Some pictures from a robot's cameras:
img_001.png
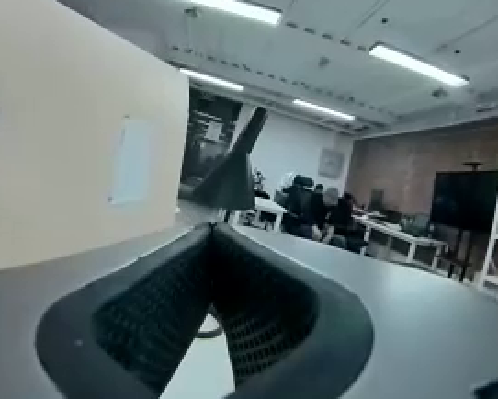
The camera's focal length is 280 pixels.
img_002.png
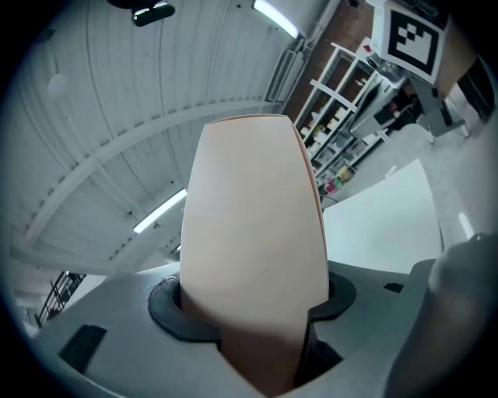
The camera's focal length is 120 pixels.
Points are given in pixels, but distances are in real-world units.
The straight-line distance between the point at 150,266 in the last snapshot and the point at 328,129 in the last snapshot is 6.36 m.
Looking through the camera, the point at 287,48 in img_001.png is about 3.34 m away.
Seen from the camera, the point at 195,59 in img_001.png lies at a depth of 4.29 m.
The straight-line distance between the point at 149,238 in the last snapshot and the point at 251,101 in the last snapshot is 4.41 m.
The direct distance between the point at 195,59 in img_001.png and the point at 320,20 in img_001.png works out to 2.54 m.
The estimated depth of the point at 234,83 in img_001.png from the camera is 4.37 m.
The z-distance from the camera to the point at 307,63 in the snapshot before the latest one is 3.59 m.
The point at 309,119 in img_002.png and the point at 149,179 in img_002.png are 3.92 m apart.
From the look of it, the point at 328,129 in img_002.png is 2.32 m from the camera.
